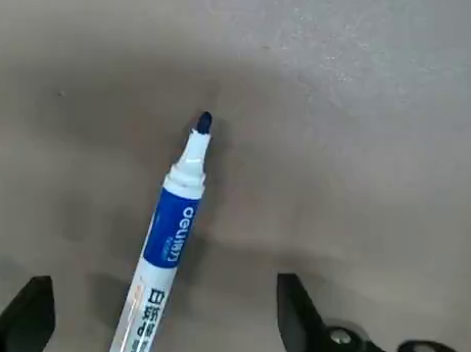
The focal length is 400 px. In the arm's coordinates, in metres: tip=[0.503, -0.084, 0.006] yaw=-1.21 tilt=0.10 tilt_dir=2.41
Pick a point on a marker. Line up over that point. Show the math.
Marker: pixel (158, 265)
Spot straight below the gripper: (168, 278)
Error right in the image ≈ -0.002 m
Error up in the image ≈ 0.010 m
Image right, in the arm's axes = (cos(yaw), sin(yaw)) = (cos(-1.21), sin(-1.21)) = (0.353, -0.936)
Image up, in the arm's axes = (-sin(yaw), cos(yaw)) = (0.936, 0.353)
Move = error right × image right + error up × image up = -0.002 × (0.353, -0.936) + 0.010 × (0.936, 0.353) = (0.009, 0.005) m
Goal = tip + move = (0.503, -0.084) + (0.009, 0.005) = (0.512, -0.079) m
Distance to move = √(0.009² + 0.005²) = 0.010 m
Lined up before the move (within 0.02 m)? 0.010 < 0.02, so yes
